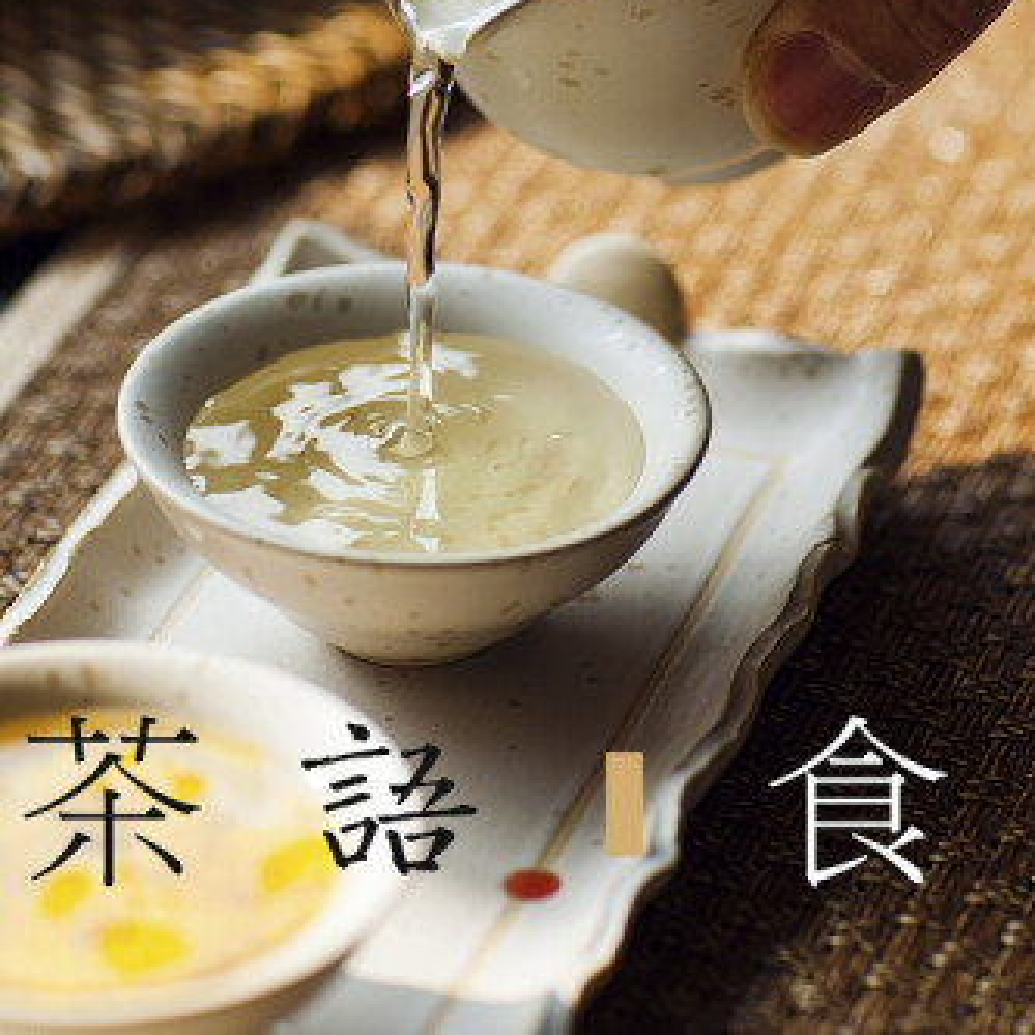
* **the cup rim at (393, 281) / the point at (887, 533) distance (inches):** 3.7
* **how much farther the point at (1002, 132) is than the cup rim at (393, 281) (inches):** 6.3
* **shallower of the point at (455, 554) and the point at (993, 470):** point at (455, 554)
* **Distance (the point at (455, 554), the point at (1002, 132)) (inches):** 9.6
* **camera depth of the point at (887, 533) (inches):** 24.2
